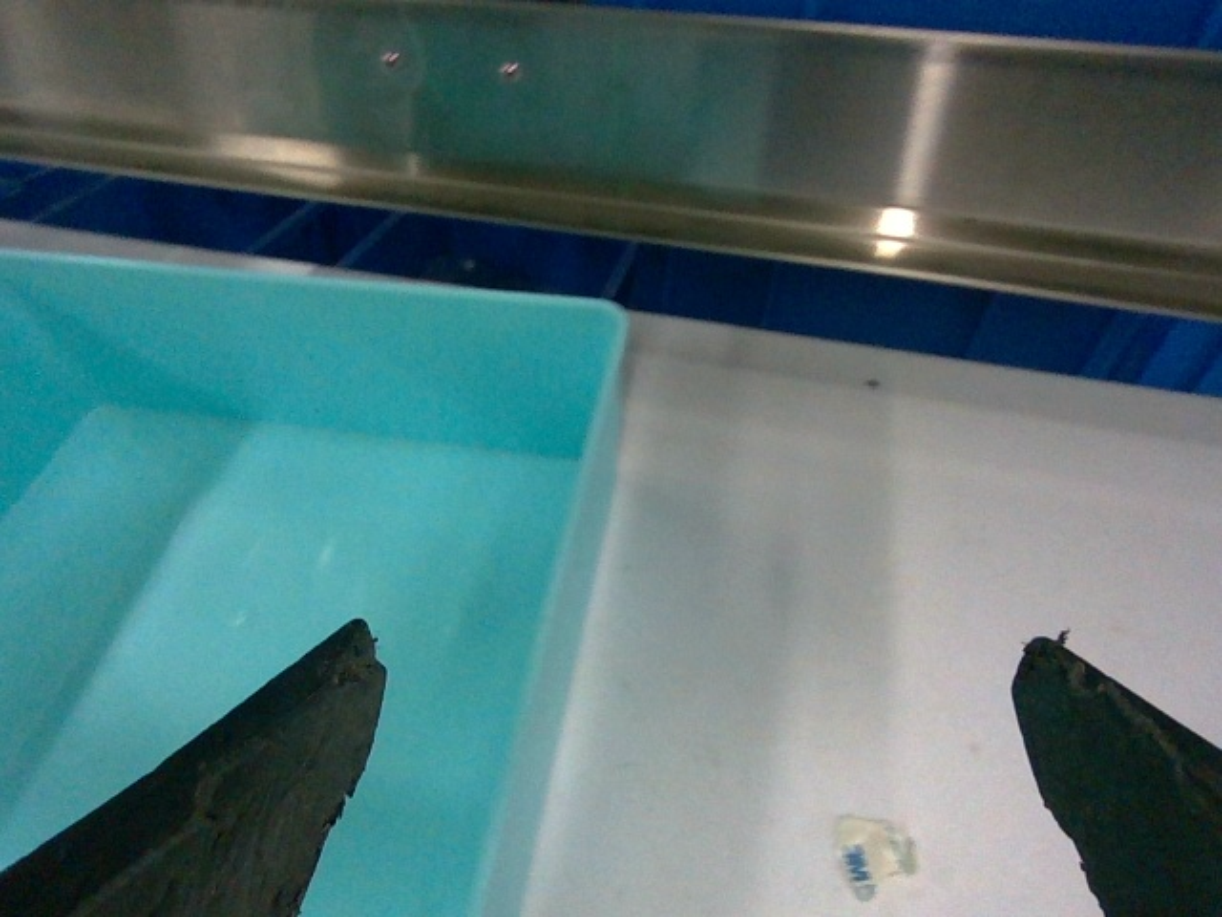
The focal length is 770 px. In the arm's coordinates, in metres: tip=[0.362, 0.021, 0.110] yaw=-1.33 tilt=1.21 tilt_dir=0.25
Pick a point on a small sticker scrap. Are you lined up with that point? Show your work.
Small sticker scrap: pixel (856, 854)
Spot straight below the gripper: below the image
Gap right in the image ~ 0.068 m
Gap up in the image ~ 0.021 m
Image right, in the arm's axes = (cos(yaw), sin(yaw)) = (cos(-1.33), sin(-1.33)) = (0.238, -0.971)
Image up, in the arm's axes = (-sin(yaw), cos(yaw)) = (0.971, 0.238)
Move = gap right * image right + gap up * image up = 0.068 * (0.238, -0.971) + 0.021 * (0.971, 0.238) = (0.037, -0.061) m
Goal = tip + move = (0.362, 0.021) + (0.037, -0.061) = (0.399, -0.040) m
Length of the move = sqrt(0.037**2 + (-0.061)**2) = 0.071 m
Lined up (within 0.02 m)? 0.071 >= 0.02, so no
